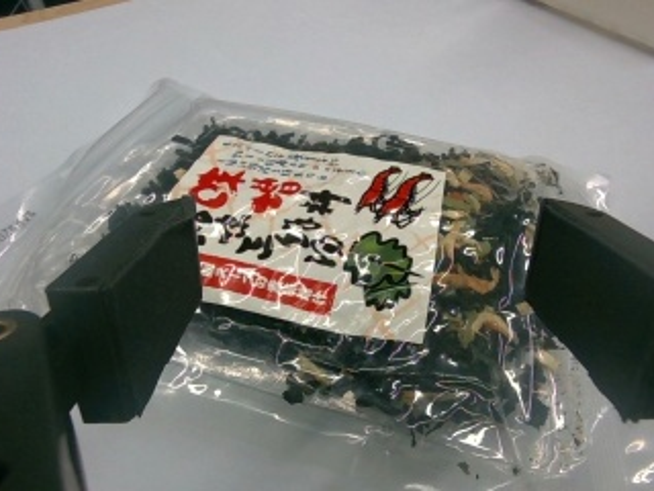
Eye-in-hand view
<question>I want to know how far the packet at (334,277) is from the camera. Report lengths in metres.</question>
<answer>0.173 metres</answer>
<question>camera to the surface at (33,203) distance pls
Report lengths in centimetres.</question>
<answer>21.9 centimetres</answer>
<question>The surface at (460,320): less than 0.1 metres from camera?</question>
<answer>no</answer>
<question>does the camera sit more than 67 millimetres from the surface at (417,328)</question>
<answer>yes</answer>
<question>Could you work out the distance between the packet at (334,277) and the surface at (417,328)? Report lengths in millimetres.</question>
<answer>38 millimetres</answer>
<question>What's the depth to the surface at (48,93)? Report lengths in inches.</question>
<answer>11.5 inches</answer>
